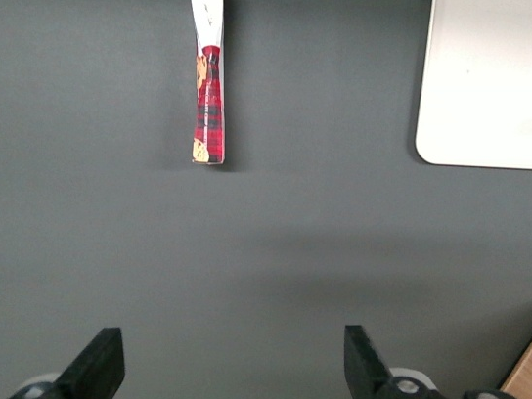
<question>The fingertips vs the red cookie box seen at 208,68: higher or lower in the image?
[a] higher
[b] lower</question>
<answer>[b] lower</answer>
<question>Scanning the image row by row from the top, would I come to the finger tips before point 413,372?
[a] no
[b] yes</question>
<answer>[b] yes</answer>
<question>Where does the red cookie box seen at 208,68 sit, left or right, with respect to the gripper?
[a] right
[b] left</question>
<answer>[b] left</answer>
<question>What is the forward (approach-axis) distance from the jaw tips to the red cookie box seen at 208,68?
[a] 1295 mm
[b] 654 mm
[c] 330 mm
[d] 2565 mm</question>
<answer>[c] 330 mm</answer>
